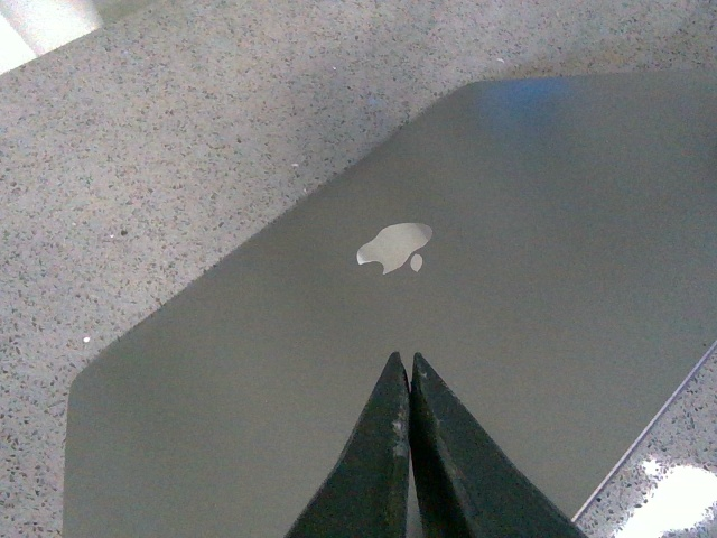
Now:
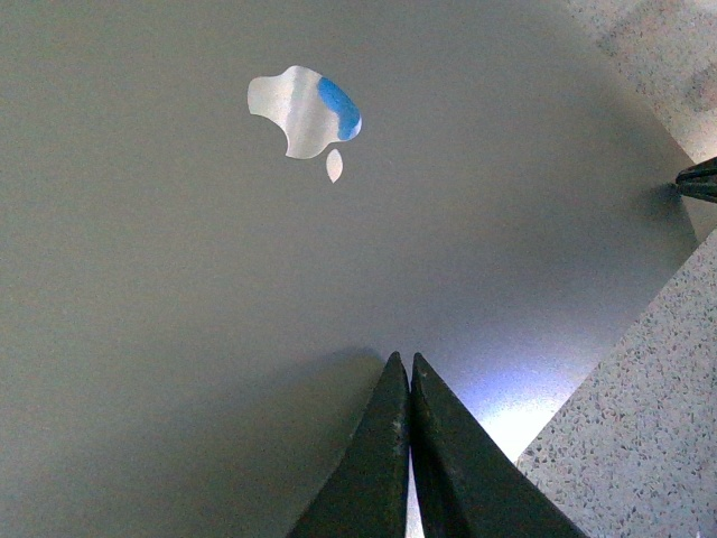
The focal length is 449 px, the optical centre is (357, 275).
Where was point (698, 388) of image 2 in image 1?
out of view
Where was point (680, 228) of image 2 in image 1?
out of view
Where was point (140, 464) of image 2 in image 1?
out of view
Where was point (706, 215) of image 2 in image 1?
out of view
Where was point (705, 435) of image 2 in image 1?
out of view
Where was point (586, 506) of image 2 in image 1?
out of view
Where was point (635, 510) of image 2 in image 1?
out of view
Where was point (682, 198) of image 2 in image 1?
out of view
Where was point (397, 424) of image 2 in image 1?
on the gripper
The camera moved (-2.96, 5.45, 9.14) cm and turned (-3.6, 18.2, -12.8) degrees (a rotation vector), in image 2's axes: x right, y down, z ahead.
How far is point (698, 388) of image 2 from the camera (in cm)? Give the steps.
Match in image 1: out of view, so can't triangulate
Depth by eye ≈ 21.6 cm
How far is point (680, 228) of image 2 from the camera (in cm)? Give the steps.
Match in image 1: out of view, so can't triangulate
Depth by eye ≈ 17.6 cm
